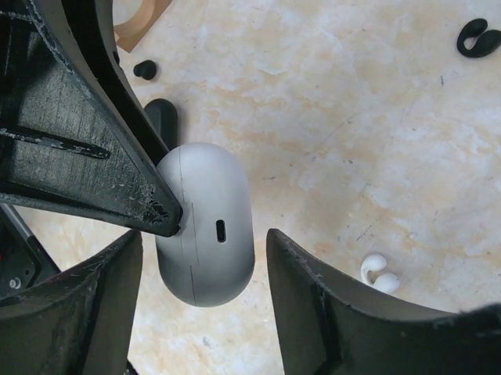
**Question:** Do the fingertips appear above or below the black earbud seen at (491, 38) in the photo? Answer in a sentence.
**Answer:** The fingertips appear below the black earbud seen at (491, 38) in the photo.

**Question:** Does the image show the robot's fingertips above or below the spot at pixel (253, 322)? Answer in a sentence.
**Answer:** In the image, the robot's fingertips are above the spot at pixel (253, 322).

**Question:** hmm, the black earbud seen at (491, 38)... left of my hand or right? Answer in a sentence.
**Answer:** Measured against the claw, the black earbud seen at (491, 38) lies right.

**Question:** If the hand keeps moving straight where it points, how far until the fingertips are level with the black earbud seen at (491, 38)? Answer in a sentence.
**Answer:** Projected onto the approach axis, the distance from the fingertips to the black earbud seen at (491, 38) comes to 14.1 cm.

